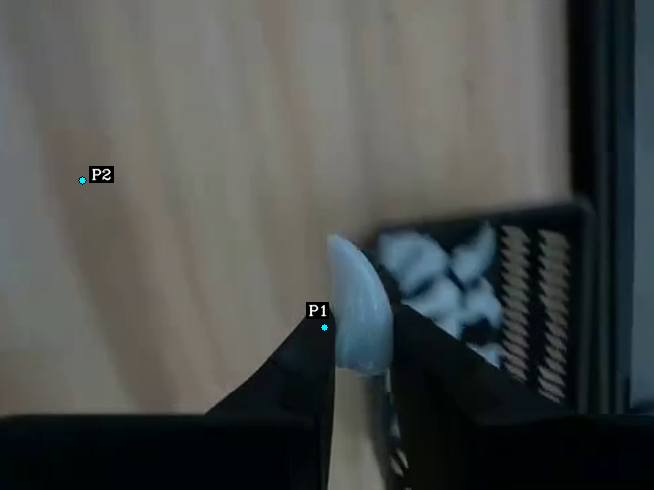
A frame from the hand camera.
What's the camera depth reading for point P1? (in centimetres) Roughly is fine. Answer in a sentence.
Seen from the camera, point P1 lies at a depth of 9 cm.
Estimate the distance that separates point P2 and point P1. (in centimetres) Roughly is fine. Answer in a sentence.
The real-world distance between point P2 and point P1 is approximately 15 cm.
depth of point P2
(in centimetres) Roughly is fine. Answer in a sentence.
From the look of it, point P2 is 19 cm from the camera.
